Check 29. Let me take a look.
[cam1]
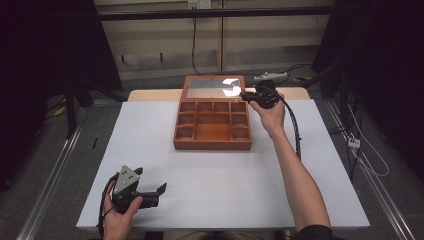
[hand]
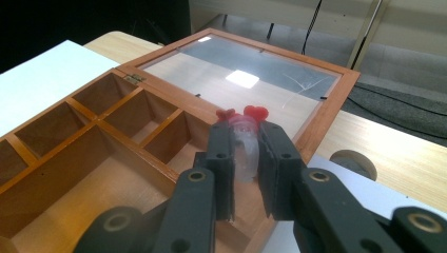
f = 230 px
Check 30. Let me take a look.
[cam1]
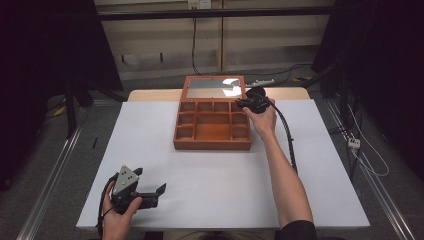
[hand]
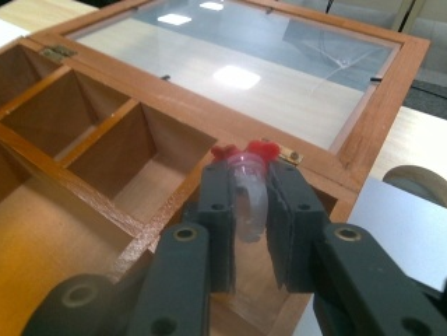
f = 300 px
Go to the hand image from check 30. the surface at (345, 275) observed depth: 5.7 centimeters
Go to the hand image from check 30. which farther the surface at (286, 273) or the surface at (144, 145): The surface at (144, 145)
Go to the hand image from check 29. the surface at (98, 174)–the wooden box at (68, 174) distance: 2.8 centimeters
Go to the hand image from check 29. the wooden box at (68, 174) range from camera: 22.7 centimeters
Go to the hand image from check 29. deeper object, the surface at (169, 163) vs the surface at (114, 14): The surface at (114, 14)
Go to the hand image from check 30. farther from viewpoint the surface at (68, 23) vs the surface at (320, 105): The surface at (68, 23)
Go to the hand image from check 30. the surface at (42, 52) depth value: 21.4 centimeters
